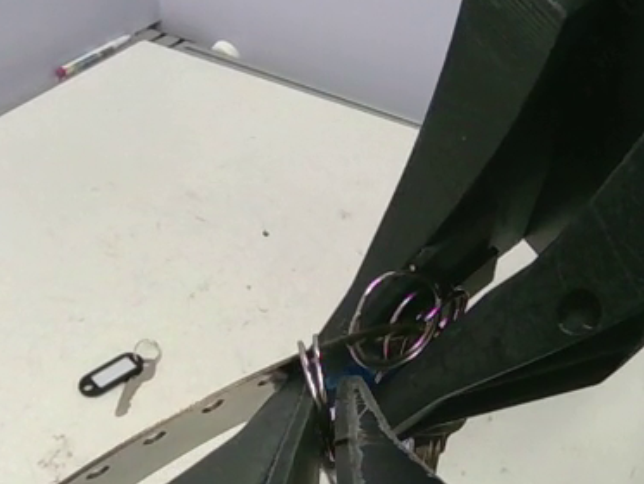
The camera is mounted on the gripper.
(1) How far does the surface at (145,37) lie from the point of view of this shot in centimetres? No need to be exact. Just the number.
Solution: 100
(2) How far does the surface at (56,159) lie from the point of view of this shot in centimetres? No need to be exact. Just the number.
Solution: 75
(3) How far does the surface at (582,104) lie from the point of view of this shot in centimetres? No need to be exact. Just the number.
Solution: 14
